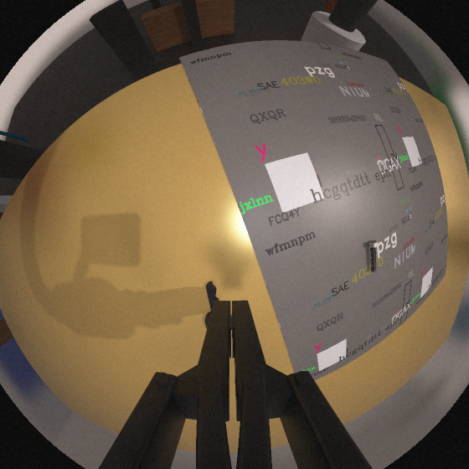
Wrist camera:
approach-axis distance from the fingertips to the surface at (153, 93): 3 cm
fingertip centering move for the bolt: right 13 cm; up 3 cm
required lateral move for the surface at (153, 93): left
